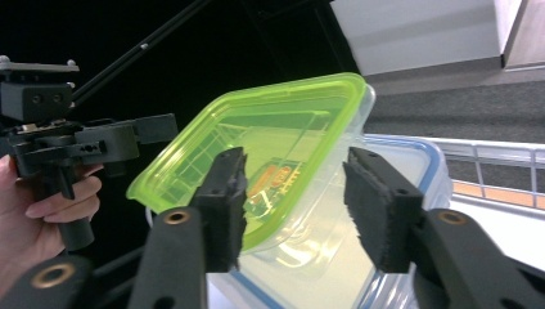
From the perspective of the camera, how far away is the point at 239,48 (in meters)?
1.347

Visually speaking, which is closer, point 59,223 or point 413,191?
point 413,191

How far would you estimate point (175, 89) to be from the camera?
1.178m

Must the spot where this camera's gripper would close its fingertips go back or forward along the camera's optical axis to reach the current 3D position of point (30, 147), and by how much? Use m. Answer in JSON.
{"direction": "forward", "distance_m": 0.085}

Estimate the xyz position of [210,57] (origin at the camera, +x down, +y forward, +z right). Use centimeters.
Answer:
(-43.6, 125.8, -27.9)

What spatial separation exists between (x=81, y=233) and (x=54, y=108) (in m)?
0.123

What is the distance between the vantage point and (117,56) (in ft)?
3.385

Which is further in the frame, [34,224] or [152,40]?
[152,40]

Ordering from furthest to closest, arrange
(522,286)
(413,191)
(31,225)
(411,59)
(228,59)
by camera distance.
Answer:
(411,59) > (228,59) > (31,225) > (413,191) > (522,286)

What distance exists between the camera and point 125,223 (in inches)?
42.69

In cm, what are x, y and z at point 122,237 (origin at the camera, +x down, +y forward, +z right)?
(32.5, 108.4, -58.2)

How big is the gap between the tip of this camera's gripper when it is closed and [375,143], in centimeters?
8.9

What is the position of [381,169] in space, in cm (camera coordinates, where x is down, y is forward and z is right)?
(0.5, 8.9, 3.5)

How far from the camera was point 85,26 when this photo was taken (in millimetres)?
962

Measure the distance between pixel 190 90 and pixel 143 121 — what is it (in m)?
1.029

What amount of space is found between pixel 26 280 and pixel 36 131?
22.5cm

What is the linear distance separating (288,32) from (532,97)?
1127 millimetres

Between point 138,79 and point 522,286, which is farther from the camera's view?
point 138,79

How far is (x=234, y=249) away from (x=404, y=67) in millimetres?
1929

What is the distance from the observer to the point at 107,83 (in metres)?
1.011

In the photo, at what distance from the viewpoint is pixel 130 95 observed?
3.502 feet

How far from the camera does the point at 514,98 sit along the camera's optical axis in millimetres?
1233

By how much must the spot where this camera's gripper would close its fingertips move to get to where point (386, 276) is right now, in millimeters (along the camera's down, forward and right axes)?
(46, 8, 41)

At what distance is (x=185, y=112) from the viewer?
1.217 metres

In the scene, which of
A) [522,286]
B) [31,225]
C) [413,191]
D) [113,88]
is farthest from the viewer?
[113,88]

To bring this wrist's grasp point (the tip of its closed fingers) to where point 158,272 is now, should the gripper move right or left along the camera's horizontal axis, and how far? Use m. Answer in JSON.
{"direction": "left", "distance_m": 0.031}

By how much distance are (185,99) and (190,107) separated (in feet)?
0.130
